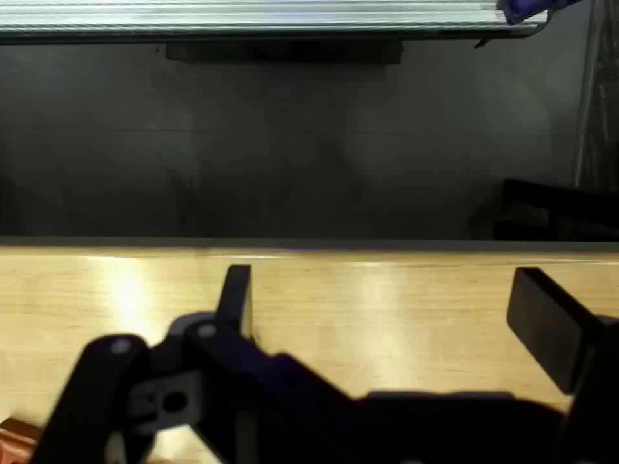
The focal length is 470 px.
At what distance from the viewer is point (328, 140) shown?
3.360ft

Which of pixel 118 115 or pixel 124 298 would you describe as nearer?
pixel 124 298

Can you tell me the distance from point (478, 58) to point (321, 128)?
1.156 ft

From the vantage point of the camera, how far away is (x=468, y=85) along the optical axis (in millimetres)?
1001

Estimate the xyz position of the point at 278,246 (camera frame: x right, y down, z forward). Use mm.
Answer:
(-21, 10, 326)

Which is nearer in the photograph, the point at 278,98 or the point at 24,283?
the point at 24,283

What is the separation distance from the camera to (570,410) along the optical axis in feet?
0.28

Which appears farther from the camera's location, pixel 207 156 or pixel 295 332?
pixel 207 156

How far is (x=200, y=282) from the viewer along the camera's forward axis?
1.039 feet

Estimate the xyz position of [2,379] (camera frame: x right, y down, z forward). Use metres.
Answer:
(-0.222, 0.107, 0.335)

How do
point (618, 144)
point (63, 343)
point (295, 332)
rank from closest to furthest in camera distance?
point (295, 332)
point (63, 343)
point (618, 144)

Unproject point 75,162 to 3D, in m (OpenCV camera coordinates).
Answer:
(-0.525, -0.157, 1.047)

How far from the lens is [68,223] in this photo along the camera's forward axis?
1.07m

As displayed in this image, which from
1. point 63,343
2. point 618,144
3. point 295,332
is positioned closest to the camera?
point 295,332

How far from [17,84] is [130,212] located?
370mm

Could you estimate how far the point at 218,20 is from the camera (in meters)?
0.35

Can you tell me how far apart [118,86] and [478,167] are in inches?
31.41

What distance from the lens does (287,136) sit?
3.365 ft

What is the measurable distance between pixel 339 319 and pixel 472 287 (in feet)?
0.29

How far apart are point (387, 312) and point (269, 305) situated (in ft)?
0.26

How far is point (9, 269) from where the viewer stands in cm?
32.6

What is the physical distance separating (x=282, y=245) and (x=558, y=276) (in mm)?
181

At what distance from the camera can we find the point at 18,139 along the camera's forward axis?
1.04 metres
